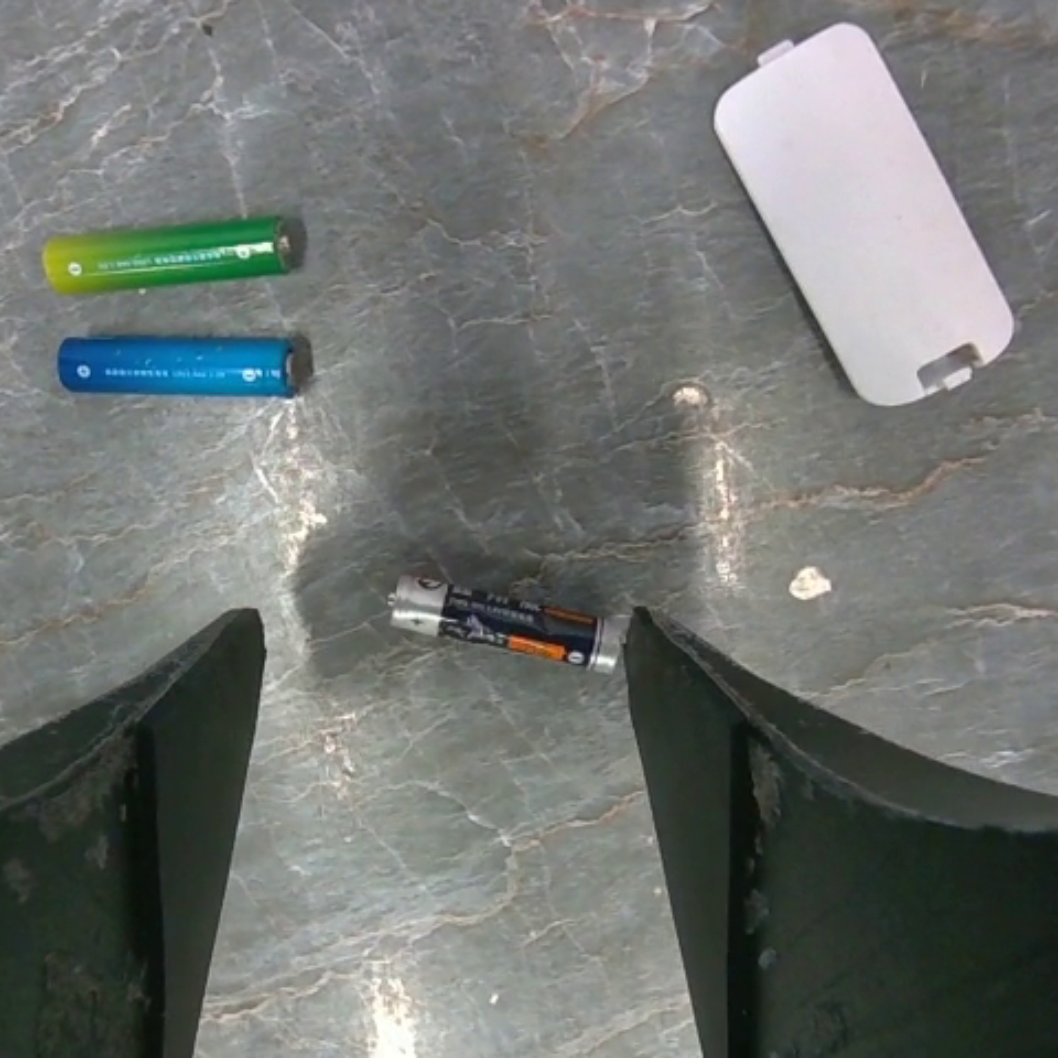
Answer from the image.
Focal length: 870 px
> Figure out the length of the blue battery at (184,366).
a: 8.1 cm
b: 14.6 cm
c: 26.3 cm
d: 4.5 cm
d: 4.5 cm
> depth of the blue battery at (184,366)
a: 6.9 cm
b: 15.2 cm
b: 15.2 cm
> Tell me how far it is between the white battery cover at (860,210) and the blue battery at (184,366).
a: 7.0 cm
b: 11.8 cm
b: 11.8 cm
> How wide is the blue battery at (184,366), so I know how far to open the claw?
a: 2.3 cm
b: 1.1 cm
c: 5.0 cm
b: 1.1 cm
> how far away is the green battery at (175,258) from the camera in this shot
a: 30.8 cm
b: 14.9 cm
b: 14.9 cm
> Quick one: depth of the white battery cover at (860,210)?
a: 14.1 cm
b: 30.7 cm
a: 14.1 cm
